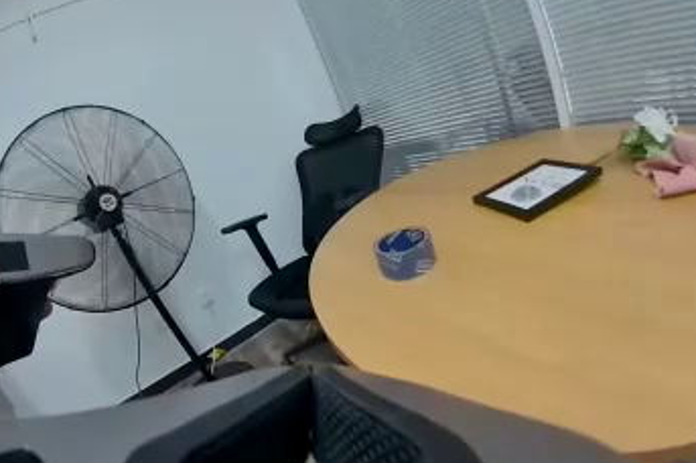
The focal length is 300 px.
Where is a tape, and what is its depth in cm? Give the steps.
Pixel: (404, 250)
Edge pixels: (380, 265), (433, 244)
Apparent size = sqrt((433 - 380)**2 + (265 - 244)**2) = 57 px
Physical size ~ 8.3 cm
Depth = focal length * physical size / apparent size = 300 * 8.3 / 57 = 43.7 cm
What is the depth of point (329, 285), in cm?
49.9
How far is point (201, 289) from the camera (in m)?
1.552
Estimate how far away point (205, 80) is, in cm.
146.6
